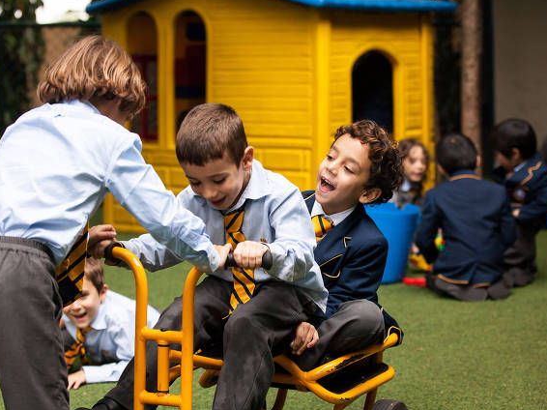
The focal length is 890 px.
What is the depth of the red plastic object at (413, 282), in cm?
565.2
